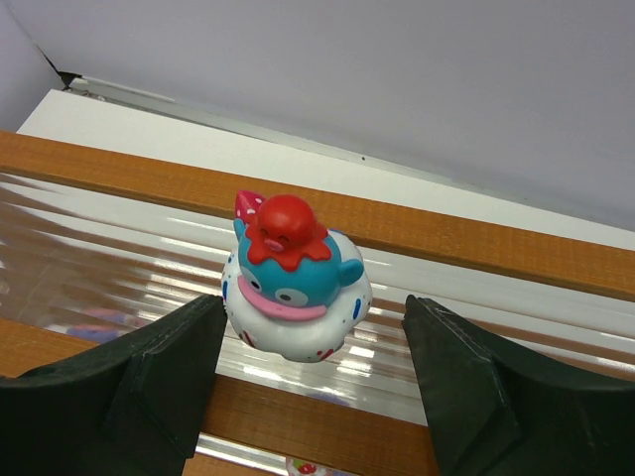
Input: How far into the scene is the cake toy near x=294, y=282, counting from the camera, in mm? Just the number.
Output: 88
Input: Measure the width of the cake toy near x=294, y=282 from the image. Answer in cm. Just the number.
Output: 3.9
